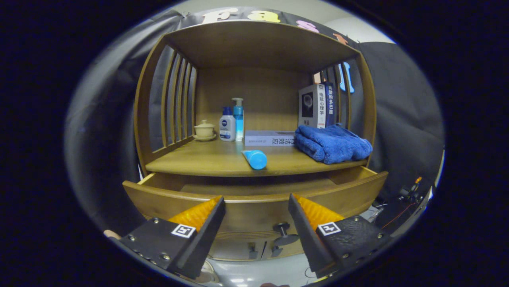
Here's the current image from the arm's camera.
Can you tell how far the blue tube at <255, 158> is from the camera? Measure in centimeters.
21.0 centimeters
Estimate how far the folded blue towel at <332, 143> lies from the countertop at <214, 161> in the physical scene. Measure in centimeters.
24.5 centimeters
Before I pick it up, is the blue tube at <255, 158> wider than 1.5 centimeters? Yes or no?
Yes
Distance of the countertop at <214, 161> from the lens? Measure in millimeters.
254 millimeters
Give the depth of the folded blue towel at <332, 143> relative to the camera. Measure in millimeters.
237 millimeters
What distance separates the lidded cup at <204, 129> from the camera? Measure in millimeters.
434 millimeters
